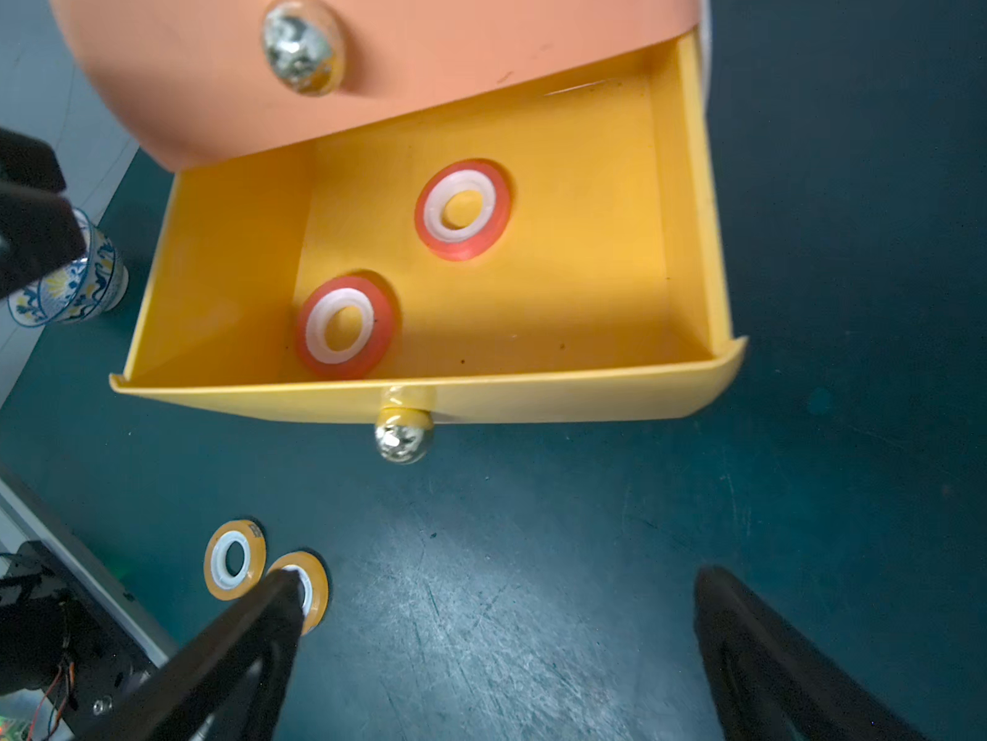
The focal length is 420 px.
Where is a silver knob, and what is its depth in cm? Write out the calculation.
Position in the image: (300, 26)
Opposite edges: (263, 48), (344, 48)
Span in pixels = 344 - 263 = 81 px
Real span ~ 2.1 cm
Depth = focal length * real span / span in pixels = 420 * 2.1 / 81 = 10.9 cm
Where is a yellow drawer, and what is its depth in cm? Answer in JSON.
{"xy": [580, 325], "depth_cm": 19.5}
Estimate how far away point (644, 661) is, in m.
0.236
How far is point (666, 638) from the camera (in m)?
0.236
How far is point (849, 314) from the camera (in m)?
0.247
